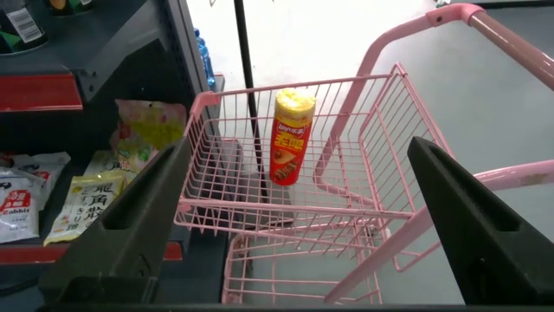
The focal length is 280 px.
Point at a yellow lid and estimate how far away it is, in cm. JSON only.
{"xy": [296, 104], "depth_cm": 46.3}
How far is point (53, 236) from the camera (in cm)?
58.8
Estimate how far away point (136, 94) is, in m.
0.643
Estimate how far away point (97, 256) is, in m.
0.068
